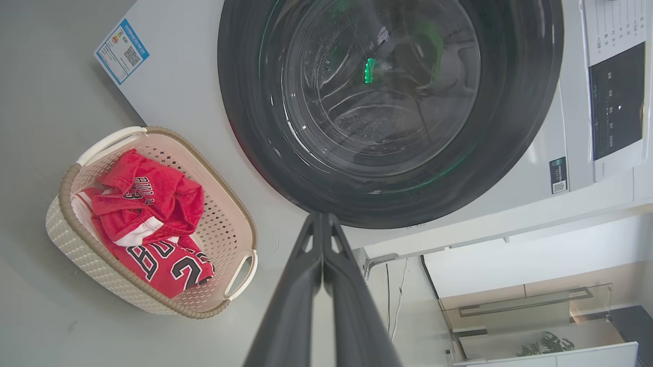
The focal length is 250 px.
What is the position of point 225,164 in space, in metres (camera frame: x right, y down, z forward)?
(-0.183, -0.030, 0.460)

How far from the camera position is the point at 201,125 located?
0.424 meters

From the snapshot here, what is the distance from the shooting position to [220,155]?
45.0 cm

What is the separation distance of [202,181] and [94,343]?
0.266 m

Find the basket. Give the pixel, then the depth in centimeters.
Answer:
(86, 255), 25.6 centimeters

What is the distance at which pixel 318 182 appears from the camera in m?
0.421

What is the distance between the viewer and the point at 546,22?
0.228m

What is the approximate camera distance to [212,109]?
1.332ft

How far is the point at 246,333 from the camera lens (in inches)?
22.07

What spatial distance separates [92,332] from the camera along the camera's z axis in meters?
0.327

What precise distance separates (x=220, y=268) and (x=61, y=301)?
0.653 ft

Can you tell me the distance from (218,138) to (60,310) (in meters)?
0.313

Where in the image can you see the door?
[393, 102]

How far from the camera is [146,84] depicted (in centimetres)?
39.9

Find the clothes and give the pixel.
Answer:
(152, 224)

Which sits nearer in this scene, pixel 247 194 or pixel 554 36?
pixel 554 36

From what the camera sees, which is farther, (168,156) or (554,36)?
(168,156)

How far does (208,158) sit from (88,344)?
12.29 inches

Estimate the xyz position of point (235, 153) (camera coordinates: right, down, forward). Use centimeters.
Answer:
(-15.9, -4.8, 44.4)
